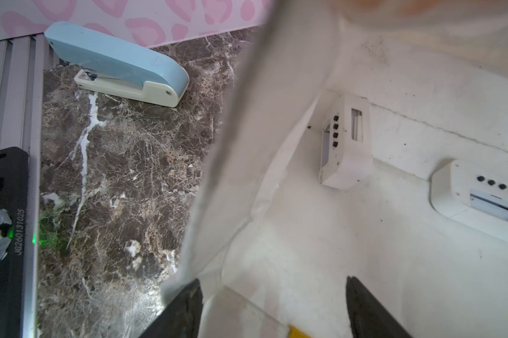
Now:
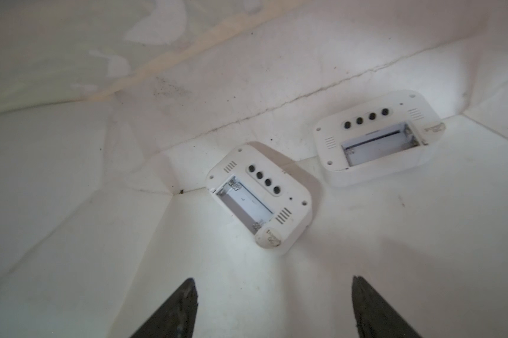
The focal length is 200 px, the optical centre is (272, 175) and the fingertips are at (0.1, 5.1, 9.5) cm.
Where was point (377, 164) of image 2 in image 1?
[489, 220]
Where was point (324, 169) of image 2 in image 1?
[443, 194]
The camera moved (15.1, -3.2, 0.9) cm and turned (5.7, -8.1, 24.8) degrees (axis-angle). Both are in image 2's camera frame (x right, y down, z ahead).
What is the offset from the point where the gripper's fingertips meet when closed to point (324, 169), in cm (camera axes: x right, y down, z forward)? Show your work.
Same point in image 1: (443, 194)
Lens distortion: small
With the camera's turn undone = (443, 194) rotated by (-5.7, 8.1, -24.8) degrees = (492, 127)
Disparity in x = 492 - 324 = 168 px
Pixels from centre = 492 - 272 = 220 px
Depth = (focal length * move right - pixels from centre * move ahead) / disparity = (200 * 15.1 - 220 * 0.9) / 168 = (3020 - 198) / 168 = 2822 / 168 = 16.8 cm
Right of the camera = (x - centre x) * depth / focal length = (324 - 272) * 16.8 / 200 = 4.4 cm
Down from the camera = (y - centre y) * depth / focal length = (169 - 175) * 16.8 / 200 = -0.5 cm
Offset = (right, down, depth) - fingertips = (4.4, -0.5, 16.8) - (0.1, 5.1, 9.5) = (4.3, -5.6, 7.3) cm
If I closed now, would that point be between the fingertips? no
